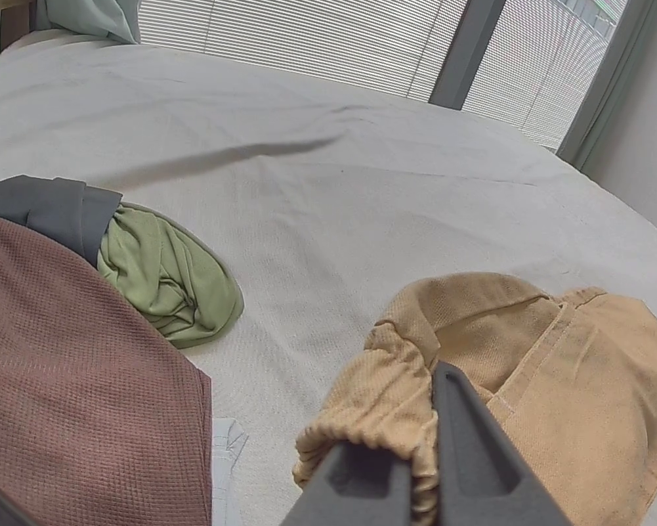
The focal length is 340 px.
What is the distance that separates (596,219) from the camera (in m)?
0.69

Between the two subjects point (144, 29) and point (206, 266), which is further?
point (144, 29)

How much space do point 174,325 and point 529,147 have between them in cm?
137.1

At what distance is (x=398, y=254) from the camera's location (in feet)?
1.35

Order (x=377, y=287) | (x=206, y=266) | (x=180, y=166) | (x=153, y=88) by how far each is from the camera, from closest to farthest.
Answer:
(x=206, y=266), (x=377, y=287), (x=180, y=166), (x=153, y=88)

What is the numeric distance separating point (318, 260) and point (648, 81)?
218.8 centimetres

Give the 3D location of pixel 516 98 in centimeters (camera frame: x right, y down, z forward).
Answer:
(92.4, -81.4, 138.6)

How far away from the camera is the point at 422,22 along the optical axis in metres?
1.11

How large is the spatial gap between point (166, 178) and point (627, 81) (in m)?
2.27

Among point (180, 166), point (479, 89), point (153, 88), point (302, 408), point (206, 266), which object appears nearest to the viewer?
point (302, 408)

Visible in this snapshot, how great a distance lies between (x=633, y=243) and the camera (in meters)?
0.63

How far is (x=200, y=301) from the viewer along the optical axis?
27.1 cm

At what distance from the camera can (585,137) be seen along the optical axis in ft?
4.99

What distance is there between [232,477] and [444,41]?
1561mm

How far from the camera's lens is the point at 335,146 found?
619mm

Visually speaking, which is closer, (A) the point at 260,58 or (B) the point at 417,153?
(B) the point at 417,153

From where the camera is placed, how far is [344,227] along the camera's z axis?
43.0 cm

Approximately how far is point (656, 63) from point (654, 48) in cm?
10.0

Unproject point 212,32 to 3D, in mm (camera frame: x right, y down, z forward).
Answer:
(-416, -715, 949)

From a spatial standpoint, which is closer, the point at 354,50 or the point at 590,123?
the point at 354,50

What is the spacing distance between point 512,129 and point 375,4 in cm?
87.6

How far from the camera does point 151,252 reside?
275 millimetres

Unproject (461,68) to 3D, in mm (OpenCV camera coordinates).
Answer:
(547, -831, 1220)
